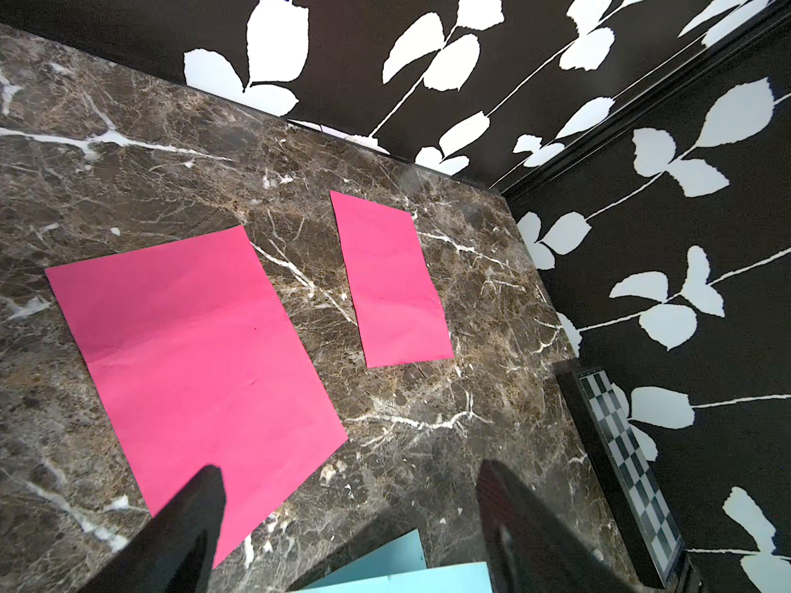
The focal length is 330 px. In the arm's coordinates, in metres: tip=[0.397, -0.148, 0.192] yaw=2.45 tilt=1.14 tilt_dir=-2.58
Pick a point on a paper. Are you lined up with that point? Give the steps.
Paper: at (212, 392)
Where the gripper would land if it went straight down: (196, 498)
Error right in the image ~ -0.005 m (as if seen from straight overhead; perspective puts the point's pixel right of the landing spot)
Error up in the image ~ 0.064 m
Image right, in the arm's axes = (cos(yaw), sin(yaw)) = (cos(2.45), sin(2.45)) = (-0.770, 0.638)
Image up, in the arm's axes = (-sin(yaw), cos(yaw)) = (-0.638, -0.770)
Move = error right * image right + error up * image up = -0.005 * (-0.770, 0.638) + 0.064 * (-0.638, -0.770) = (-0.037, -0.052) m
Target = tip + move = (0.397, -0.148) + (-0.037, -0.052) = (0.360, -0.200) m
Length of the move = sqrt((-0.037)**2 + (-0.052)**2) = 0.064 m
Lined up (within 0.02 m)? 0.064 >= 0.02, so no
